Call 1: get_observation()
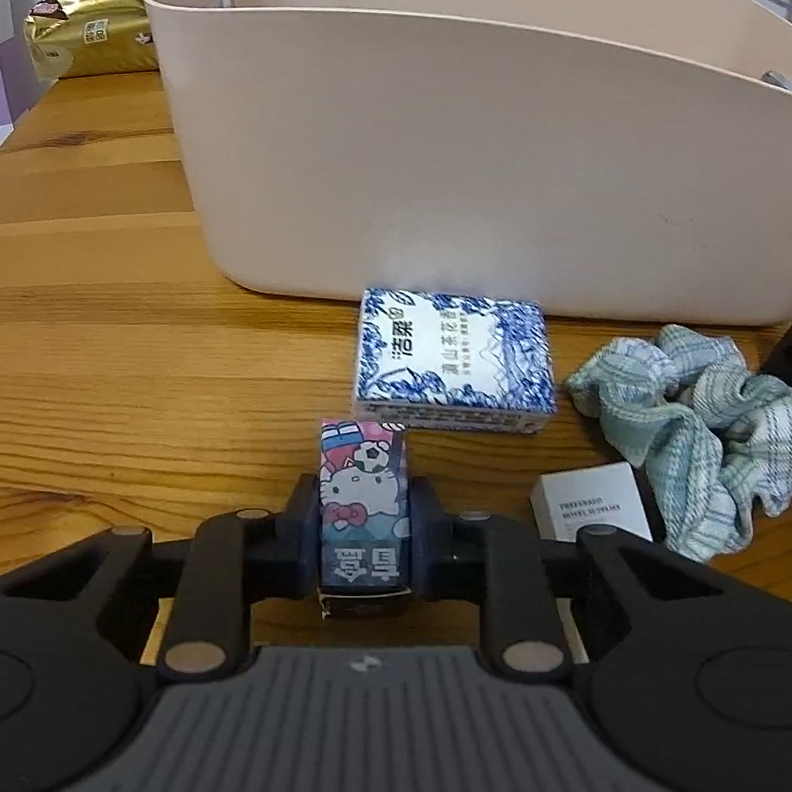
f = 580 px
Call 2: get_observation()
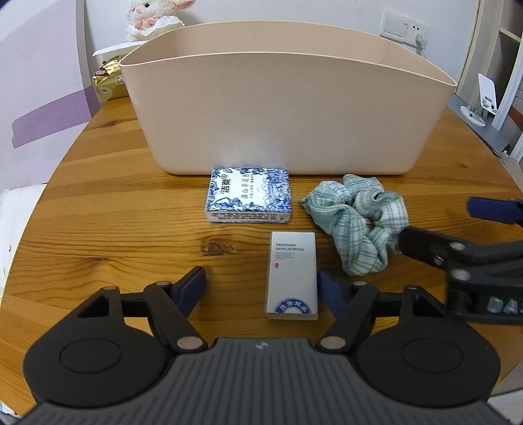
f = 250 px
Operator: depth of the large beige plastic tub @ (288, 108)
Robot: Around 15.8 cm.
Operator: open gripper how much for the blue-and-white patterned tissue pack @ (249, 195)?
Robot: Around 6.3 cm.
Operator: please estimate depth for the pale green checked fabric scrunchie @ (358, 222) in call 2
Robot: Around 15.1 cm.
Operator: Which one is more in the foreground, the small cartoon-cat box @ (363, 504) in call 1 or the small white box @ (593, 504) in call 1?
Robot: The small cartoon-cat box.
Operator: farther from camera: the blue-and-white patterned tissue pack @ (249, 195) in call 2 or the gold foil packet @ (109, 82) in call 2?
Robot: The gold foil packet.
